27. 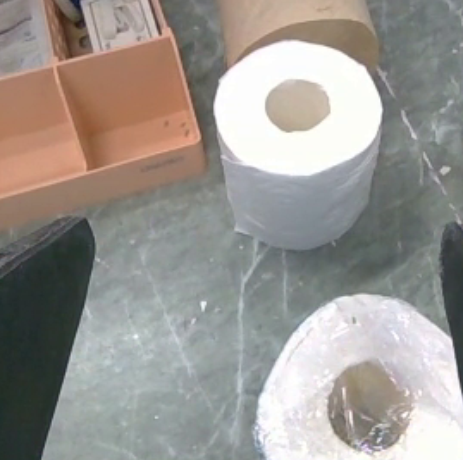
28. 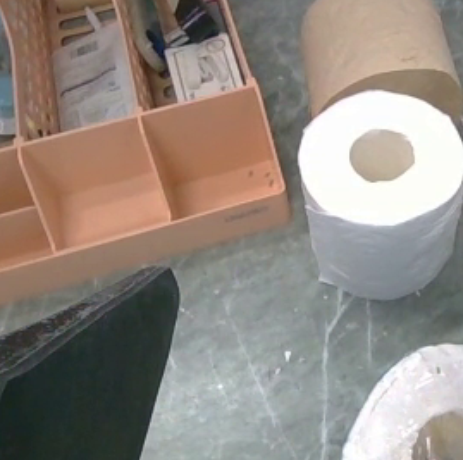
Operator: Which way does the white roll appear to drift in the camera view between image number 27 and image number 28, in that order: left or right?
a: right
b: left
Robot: a
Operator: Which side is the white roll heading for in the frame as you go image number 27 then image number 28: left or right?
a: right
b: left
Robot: a
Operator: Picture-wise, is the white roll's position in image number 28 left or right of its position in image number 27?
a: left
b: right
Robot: b
